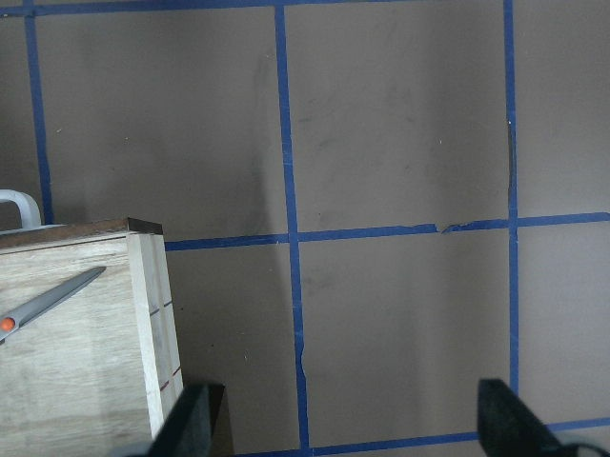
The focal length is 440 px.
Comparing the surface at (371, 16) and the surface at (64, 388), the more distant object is the surface at (371, 16).
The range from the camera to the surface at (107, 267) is 34.0 cm.
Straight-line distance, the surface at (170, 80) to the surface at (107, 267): 20.3 cm.
